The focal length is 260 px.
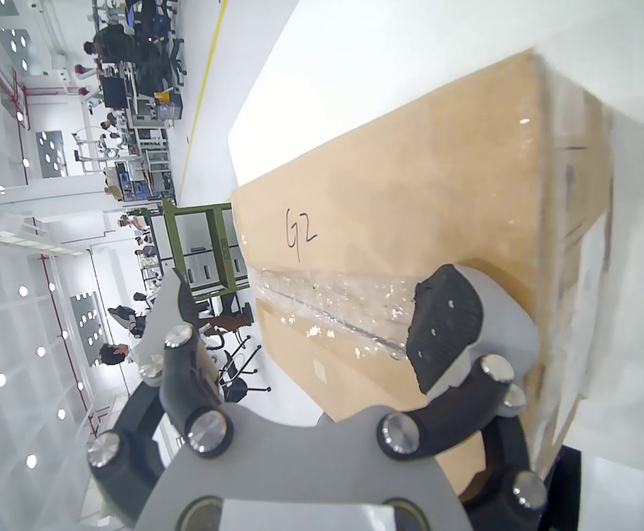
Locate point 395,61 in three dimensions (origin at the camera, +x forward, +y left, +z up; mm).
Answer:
(263, -79, 222)

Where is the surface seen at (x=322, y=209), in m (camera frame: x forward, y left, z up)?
(0.175, 0.002, 0.038)

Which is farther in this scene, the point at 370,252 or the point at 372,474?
the point at 370,252

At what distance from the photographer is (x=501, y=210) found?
7.9 cm

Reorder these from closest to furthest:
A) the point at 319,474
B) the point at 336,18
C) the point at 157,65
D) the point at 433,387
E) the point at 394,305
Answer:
the point at 319,474
the point at 433,387
the point at 394,305
the point at 336,18
the point at 157,65

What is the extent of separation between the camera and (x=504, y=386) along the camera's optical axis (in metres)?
0.062

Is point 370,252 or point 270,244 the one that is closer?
point 370,252

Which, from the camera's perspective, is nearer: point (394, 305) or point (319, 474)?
point (319, 474)

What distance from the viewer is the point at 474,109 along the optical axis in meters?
0.082

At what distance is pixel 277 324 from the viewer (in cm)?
30.6

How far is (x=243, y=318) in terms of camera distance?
133.15 inches

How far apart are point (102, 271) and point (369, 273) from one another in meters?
7.774

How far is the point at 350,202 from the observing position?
0.150m

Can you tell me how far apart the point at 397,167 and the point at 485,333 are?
8.2 centimetres

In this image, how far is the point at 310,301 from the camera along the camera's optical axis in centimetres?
22.2

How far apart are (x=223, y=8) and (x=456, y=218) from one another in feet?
10.051

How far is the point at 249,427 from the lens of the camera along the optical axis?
60 millimetres

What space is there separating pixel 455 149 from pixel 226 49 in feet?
9.515

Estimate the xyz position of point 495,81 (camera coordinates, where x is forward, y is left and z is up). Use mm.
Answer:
(78, -57, 60)

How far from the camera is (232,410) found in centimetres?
6.4

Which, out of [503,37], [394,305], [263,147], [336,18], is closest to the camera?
[394,305]

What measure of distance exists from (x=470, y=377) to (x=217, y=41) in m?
3.222

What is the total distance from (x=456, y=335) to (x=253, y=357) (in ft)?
12.828
